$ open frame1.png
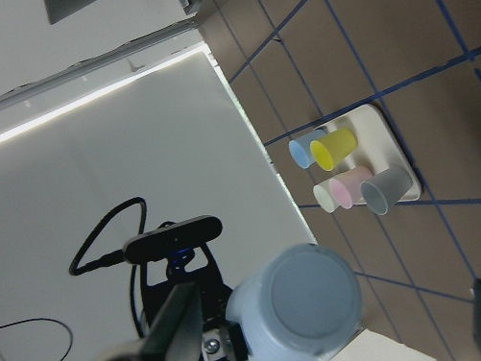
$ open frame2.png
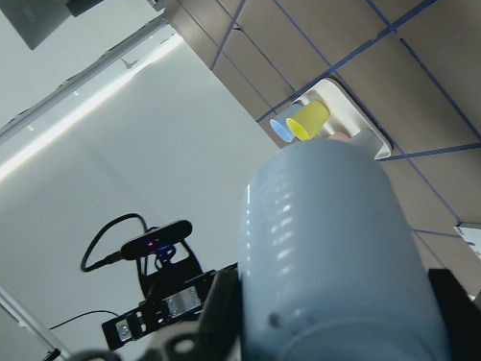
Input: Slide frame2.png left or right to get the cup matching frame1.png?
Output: right
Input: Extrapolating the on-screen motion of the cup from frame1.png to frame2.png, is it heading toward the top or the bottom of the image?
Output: the top
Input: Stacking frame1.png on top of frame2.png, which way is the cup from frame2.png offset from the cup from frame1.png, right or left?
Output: left
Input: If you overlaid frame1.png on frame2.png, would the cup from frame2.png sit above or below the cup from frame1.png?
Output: above
